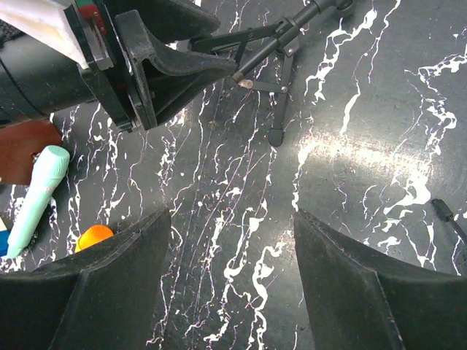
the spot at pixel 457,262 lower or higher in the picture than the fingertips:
Lower.
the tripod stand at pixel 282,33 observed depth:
11.7 in.
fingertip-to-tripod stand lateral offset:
Right by 2.0 in.
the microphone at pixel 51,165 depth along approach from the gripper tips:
8.6 in.
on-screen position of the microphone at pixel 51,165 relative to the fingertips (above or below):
Above.
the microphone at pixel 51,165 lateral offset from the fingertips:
Left by 11.1 in.
